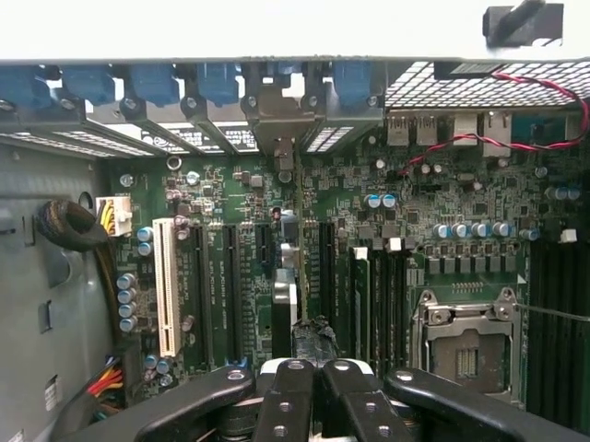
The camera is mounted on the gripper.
- line length the surface at x=557, y=298 to the surface at x=49, y=100: 30 cm
- the surface at x=547, y=412 range from camera: 25 cm
- dist the surface at x=540, y=392 to the surface at x=116, y=38: 32 cm
- distance between the surface at x=266, y=331 and the surface at x=28, y=34: 20 cm
- excess range of the surface at x=540, y=392 relative to the surface at x=116, y=38: 17 cm
- the surface at x=557, y=298 depth value: 25 cm
- the surface at x=28, y=34 depth from viewpoint: 8 cm
- depth of the surface at x=266, y=331: 24 cm
